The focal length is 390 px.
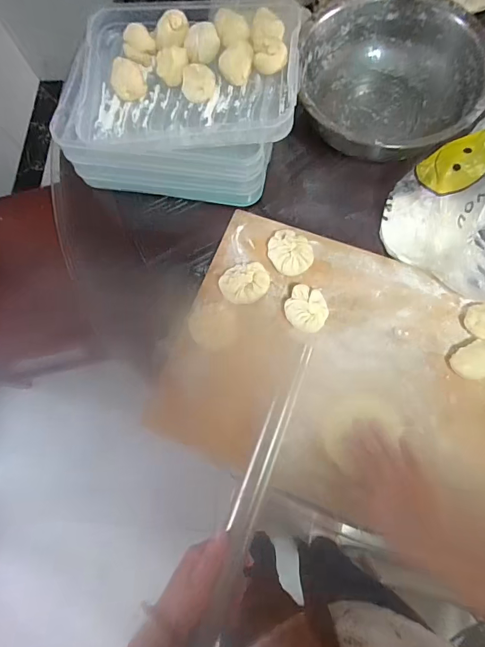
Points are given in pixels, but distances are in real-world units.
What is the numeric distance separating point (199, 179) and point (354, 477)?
0.467m

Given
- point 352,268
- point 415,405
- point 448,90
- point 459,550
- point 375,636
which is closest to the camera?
point 375,636

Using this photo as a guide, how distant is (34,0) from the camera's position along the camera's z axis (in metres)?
1.605

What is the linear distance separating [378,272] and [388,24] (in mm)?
431

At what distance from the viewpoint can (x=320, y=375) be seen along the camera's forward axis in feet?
1.711

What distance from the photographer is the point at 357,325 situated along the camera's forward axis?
0.540 meters

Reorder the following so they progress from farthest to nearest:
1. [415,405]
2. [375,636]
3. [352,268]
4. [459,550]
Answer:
1. [352,268]
2. [415,405]
3. [459,550]
4. [375,636]

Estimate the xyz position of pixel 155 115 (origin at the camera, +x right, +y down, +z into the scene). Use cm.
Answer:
(-12.6, -30.2, 56.0)

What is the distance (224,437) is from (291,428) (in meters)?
0.091

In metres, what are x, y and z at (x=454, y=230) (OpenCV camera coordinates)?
(0.286, -0.125, 0.522)

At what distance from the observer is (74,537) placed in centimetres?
125.6

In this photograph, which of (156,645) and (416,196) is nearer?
(156,645)

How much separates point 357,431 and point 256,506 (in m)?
0.159

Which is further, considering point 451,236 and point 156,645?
point 451,236

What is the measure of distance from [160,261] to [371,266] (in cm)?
32.2

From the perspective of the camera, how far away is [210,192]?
0.602 meters

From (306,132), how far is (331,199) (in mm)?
125

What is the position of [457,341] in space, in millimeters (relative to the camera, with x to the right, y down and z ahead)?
(290, 24, 522)

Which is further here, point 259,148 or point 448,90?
point 448,90

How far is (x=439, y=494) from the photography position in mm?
464

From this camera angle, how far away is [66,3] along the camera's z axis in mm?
1701

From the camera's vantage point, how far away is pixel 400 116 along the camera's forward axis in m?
0.651

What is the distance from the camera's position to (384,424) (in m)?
0.497
